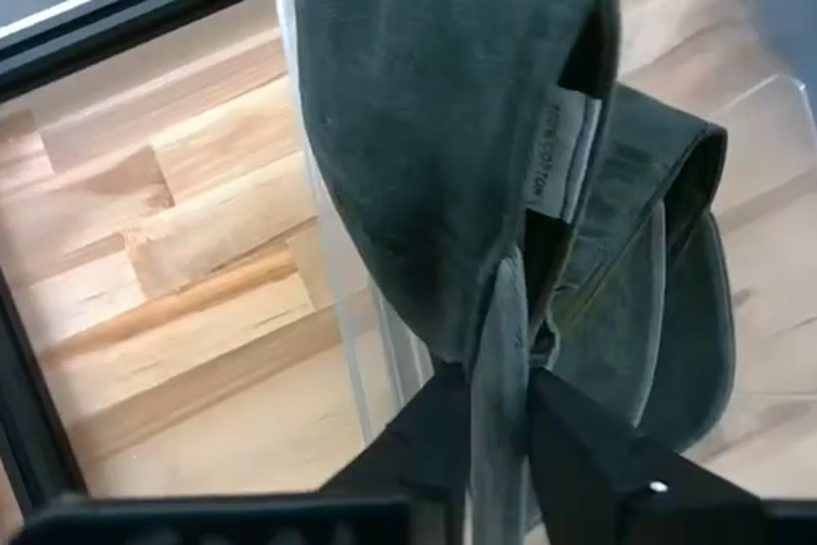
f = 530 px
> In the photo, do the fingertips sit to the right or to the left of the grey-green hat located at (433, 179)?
Right
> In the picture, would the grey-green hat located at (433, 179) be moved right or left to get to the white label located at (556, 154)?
Right
